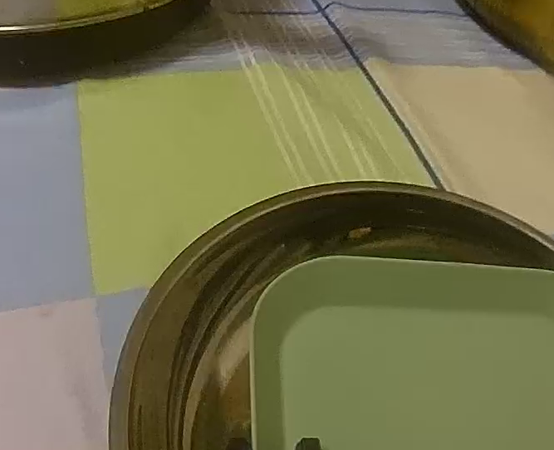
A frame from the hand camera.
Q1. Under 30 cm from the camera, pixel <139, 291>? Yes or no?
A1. Yes.

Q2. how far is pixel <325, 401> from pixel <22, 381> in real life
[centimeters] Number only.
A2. 11.1

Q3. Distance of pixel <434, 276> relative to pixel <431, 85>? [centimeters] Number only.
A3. 20.0

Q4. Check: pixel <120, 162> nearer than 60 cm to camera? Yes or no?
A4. Yes.

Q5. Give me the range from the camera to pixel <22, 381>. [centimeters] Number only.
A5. 21.0

